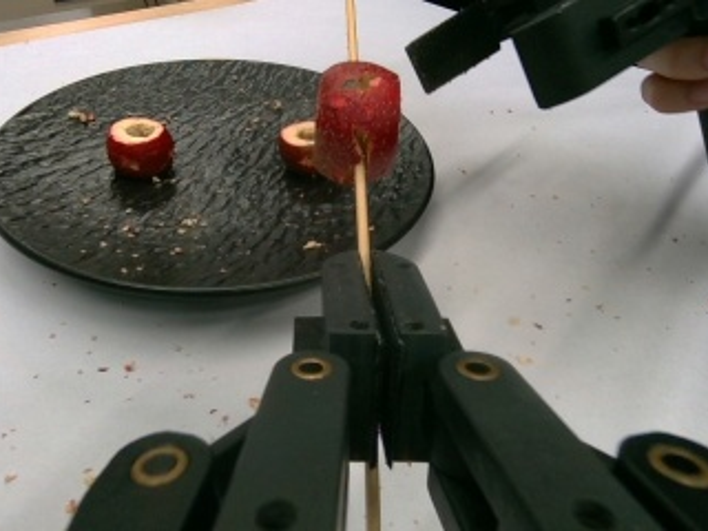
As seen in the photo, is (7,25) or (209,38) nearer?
(209,38)

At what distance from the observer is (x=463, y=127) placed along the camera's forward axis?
32.6 centimetres

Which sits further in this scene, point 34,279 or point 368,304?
point 34,279

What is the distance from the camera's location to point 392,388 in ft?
0.259

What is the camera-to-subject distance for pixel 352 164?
0.342ft

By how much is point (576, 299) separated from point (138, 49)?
351mm

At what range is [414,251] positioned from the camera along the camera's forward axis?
22.4 centimetres

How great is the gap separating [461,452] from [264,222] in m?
0.160

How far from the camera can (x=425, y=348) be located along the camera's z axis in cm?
7.7

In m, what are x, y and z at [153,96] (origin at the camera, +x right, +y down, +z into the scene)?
(-0.117, -0.099, 0.272)

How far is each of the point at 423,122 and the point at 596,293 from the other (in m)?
0.163

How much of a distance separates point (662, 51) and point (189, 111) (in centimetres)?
22.8

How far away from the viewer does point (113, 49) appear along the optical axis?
0.353m

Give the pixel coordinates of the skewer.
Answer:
(359, 209)

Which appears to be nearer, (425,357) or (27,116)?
(425,357)

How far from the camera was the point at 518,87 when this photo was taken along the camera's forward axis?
1.270 ft

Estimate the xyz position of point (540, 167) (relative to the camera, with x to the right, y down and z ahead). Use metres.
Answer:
(0.112, -0.059, 0.298)

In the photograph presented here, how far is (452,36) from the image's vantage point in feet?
0.695
